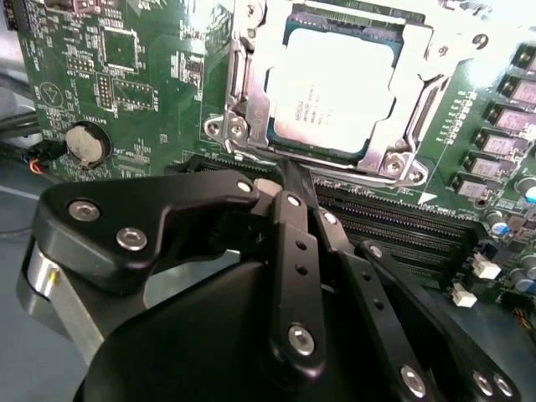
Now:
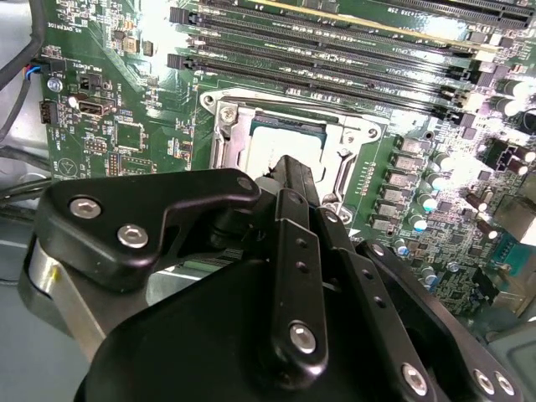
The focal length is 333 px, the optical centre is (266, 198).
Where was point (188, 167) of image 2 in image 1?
[199, 96]
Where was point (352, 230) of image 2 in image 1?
[424, 195]
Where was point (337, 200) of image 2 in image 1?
[408, 149]
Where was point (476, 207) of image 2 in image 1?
out of view
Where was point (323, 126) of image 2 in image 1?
[399, 28]
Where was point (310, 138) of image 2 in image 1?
[377, 48]
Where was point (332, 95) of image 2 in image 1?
out of view
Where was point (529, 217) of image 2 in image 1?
out of view
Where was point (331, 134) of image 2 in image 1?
[410, 43]
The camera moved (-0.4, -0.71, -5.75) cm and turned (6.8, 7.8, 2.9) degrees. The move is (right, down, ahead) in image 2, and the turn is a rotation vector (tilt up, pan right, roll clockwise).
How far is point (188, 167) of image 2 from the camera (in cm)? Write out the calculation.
In image 1: (199, 96)
Lens distortion: small
Corrected for the turn = (199, 96) rotated by (-6.8, -7.8, -2.9) degrees = (149, 140)
Parallax in x = 149 − 188 = -39 px
Pixels from centre = 149 − 266 = -117 px
Depth = (focal length × move right − pixels from centre × move ahead) / parallax = (333 × (-0.4) − (-117) × (-5.75)) / (-39) = (-133.2 − 672.75) / (-39) = -805.95 / (-39) = 20.7 cm
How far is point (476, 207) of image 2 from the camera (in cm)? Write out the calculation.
In image 1: out of view, so can't triangulate
Depth by eye ≈ 19.4 cm
